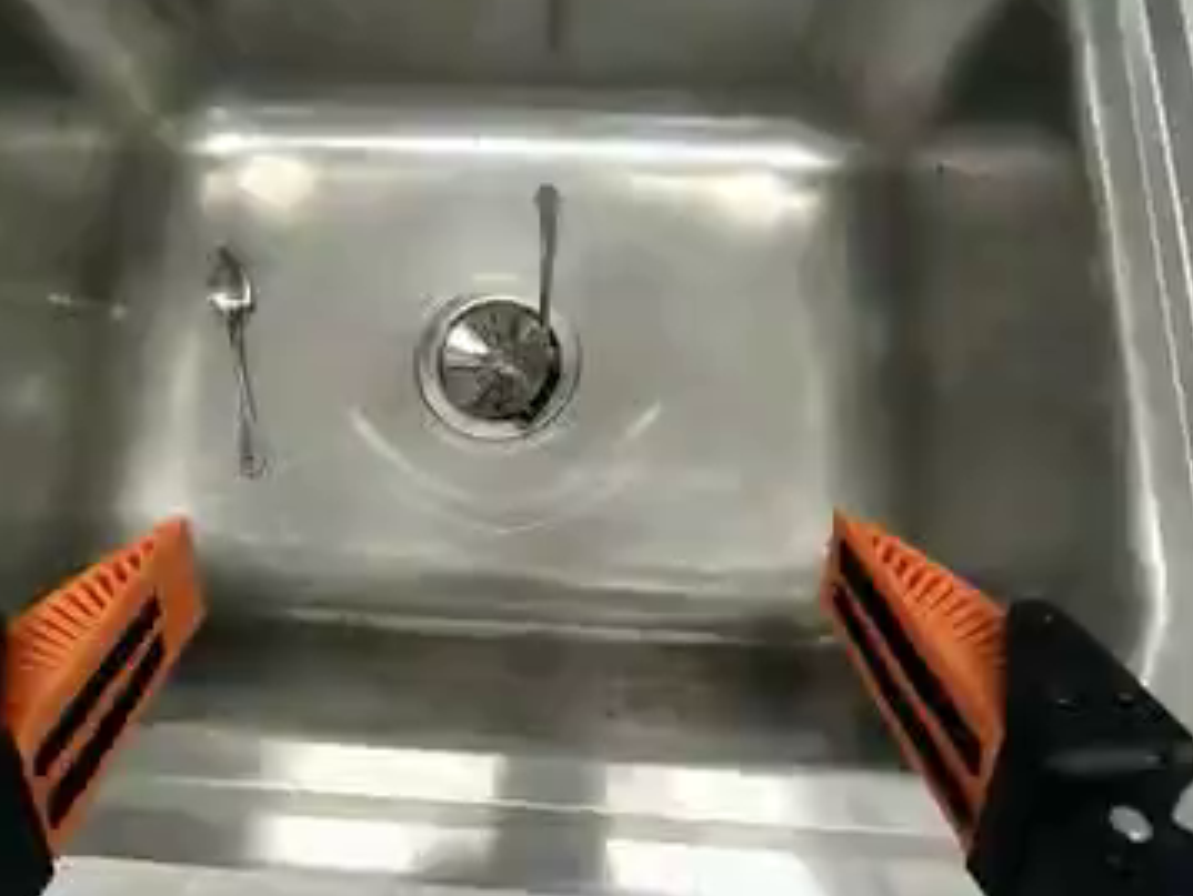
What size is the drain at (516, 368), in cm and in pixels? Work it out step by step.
True size ≈ 10.7 cm
Edge pixels: (418, 368), (574, 368)
Size in the image = 574 - 418 = 156 px
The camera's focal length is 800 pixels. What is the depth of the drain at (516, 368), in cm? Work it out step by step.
Distance = focal length * true size / size in the image = 800 * 10.7 / 156 = 54.9 cm
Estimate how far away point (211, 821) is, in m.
0.290
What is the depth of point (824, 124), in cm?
52.4
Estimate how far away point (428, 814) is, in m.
0.291
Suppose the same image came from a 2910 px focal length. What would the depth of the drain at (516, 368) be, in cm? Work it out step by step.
Distance = focal length * true size / size in the image = 2910 * 10.7 / 156 = 199.6 cm
